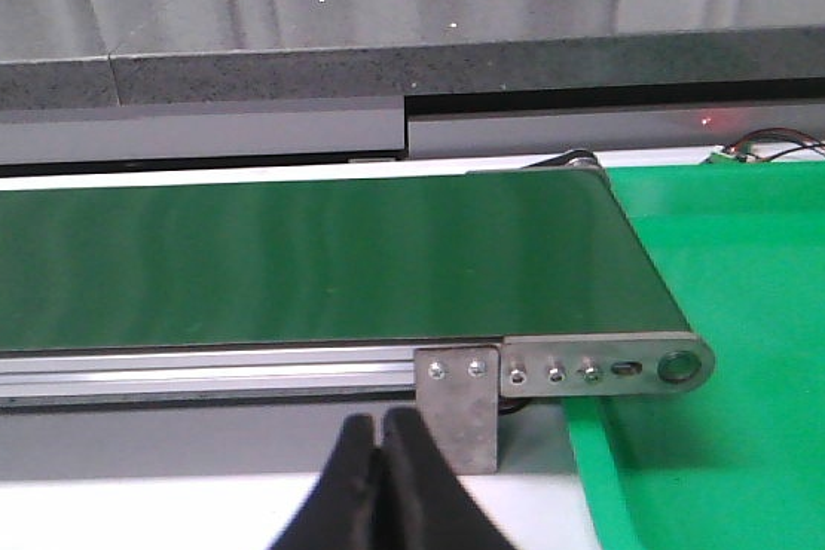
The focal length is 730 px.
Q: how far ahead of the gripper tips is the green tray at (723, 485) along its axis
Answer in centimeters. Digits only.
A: 15.5
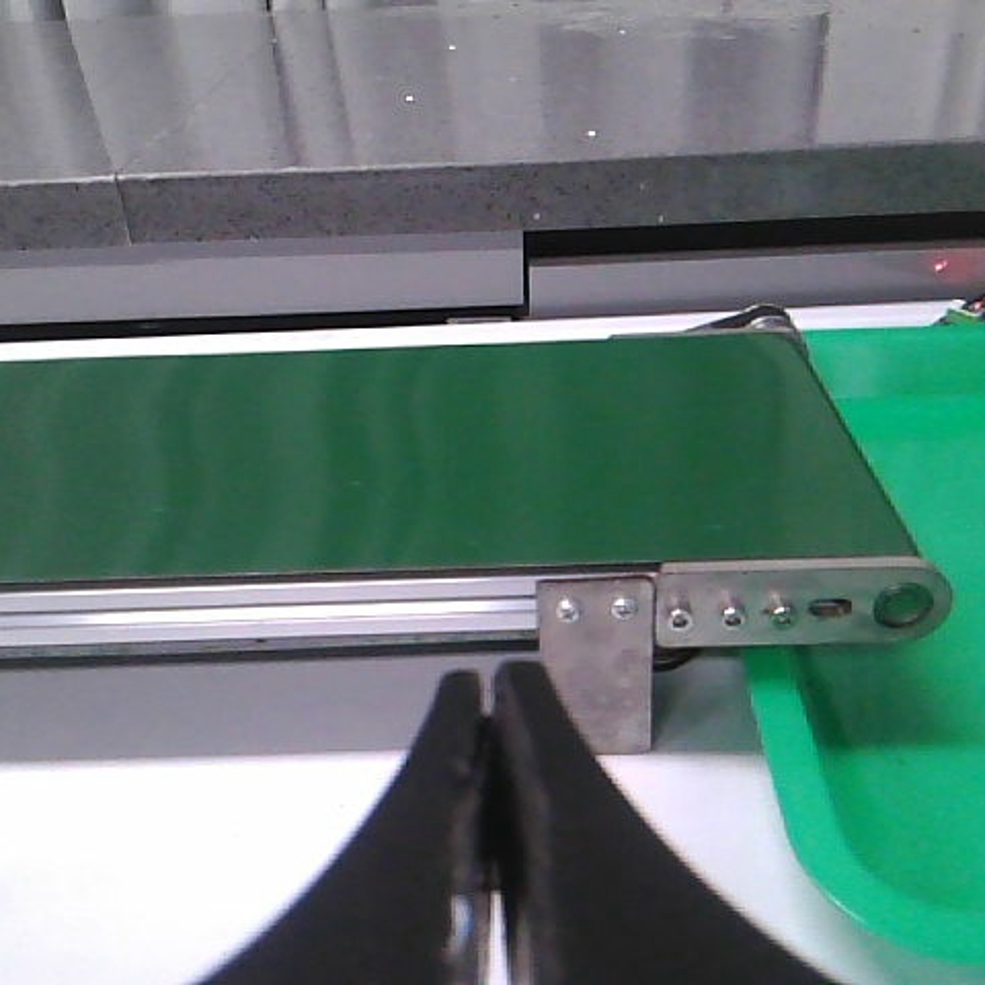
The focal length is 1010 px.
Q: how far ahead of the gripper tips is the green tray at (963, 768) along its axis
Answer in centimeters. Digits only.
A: 15.5
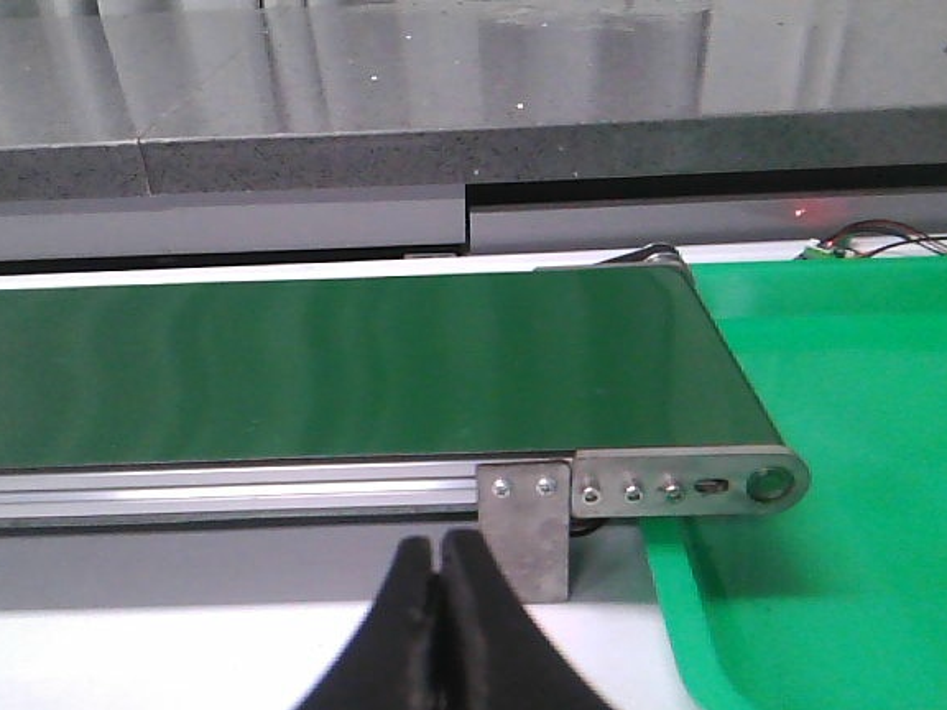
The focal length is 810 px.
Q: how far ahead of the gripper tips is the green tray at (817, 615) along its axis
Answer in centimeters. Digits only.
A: 15.5
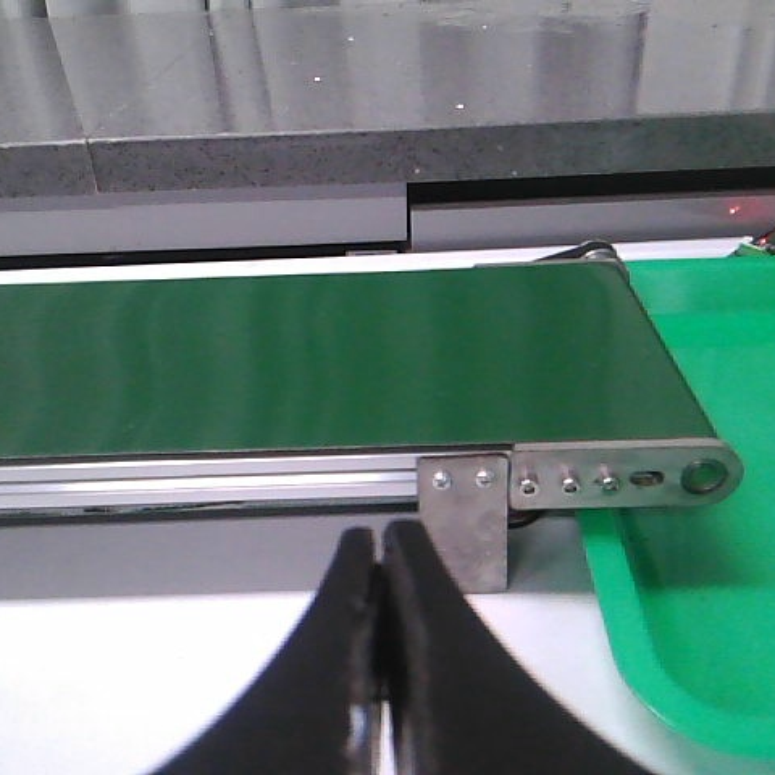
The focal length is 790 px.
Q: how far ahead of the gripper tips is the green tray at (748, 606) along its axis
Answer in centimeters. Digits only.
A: 15.5
